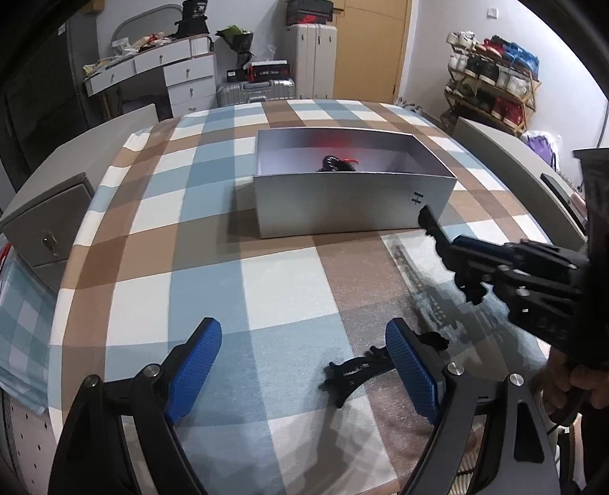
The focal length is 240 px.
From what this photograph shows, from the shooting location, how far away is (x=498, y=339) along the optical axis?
5.76 inches

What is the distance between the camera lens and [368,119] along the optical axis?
44.4cm

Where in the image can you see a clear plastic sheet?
[427,289]

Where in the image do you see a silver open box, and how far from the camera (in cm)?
(354, 203), 19.2 cm

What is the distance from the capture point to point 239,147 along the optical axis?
1.084 ft

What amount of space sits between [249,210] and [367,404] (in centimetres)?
19.9

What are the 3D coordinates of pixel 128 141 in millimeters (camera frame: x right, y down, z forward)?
(-351, -218, 348)

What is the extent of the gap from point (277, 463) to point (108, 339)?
159mm

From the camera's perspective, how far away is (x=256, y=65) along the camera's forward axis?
1073mm

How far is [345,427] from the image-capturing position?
0.11m

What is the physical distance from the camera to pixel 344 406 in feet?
0.40

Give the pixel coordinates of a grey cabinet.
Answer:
[51,223]

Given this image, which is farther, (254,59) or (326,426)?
(254,59)

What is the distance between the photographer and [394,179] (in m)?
0.18

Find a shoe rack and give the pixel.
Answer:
[493,87]

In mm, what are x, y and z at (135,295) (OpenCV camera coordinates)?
(-144, 39, 164)

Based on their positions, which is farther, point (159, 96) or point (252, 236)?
point (159, 96)

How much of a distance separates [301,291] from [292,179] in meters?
0.08

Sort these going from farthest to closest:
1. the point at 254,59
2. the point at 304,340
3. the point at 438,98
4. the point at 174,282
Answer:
the point at 438,98
the point at 254,59
the point at 174,282
the point at 304,340

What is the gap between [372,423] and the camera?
11.4cm

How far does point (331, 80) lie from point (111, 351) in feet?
6.06
